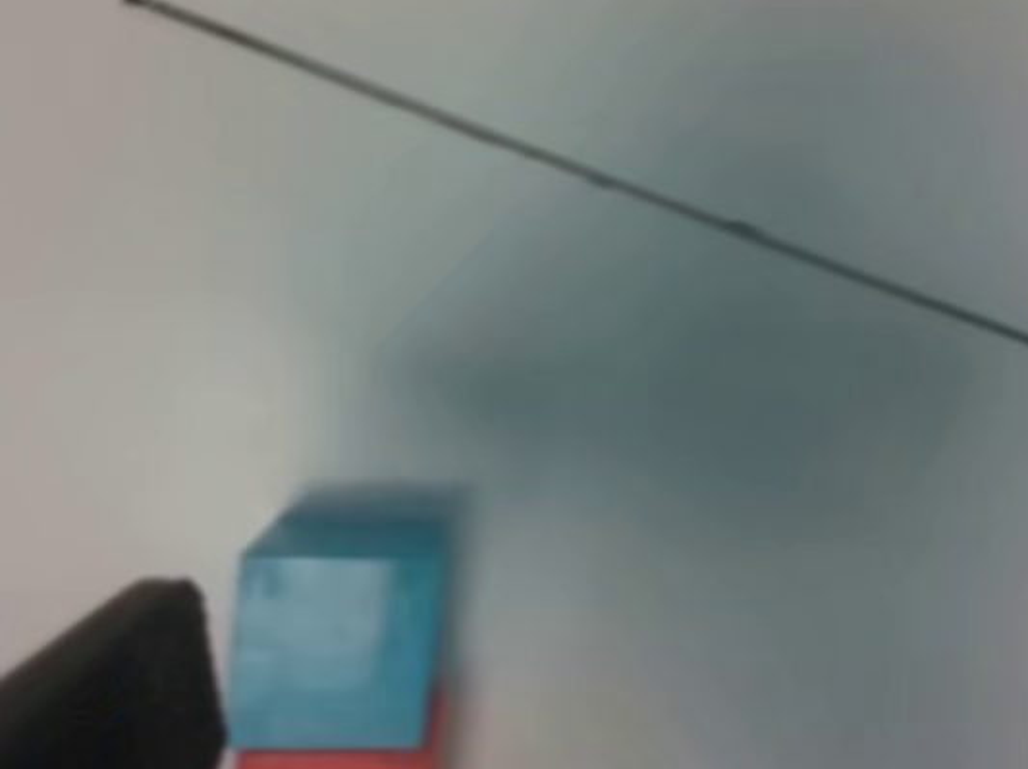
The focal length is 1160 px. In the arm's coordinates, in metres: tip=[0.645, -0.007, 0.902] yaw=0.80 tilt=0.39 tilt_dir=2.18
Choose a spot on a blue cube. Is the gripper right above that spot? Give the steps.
Blue cube: pixel (344, 629)
Spot straight below the gripper: (581, 453)
Gap right in the picture ≈ -0.050 m
Gap up in the picture ≈ -0.030 m
Picture right, in the arm's axes = (cos(yaw), sin(yaw)) = (cos(0.80), sin(0.80)) = (0.697, 0.717)
Picture up, in the arm's axes = (-sin(yaw), cos(yaw)) = (-0.717, 0.697)
Move = gap right × picture right + gap up × picture up = -0.050 × (0.697, 0.717) + (-0.030) × (-0.717, 0.697) = (-0.013, -0.057) m
Target = tip + move = (0.645, -0.007) + (-0.013, -0.057) = (0.632, -0.064) m
Distance to move = √((-0.013)² + (-0.057)²) = 0.058 m
Lined up (within 0.02 m)? 0.058 ≥ 0.02, so no
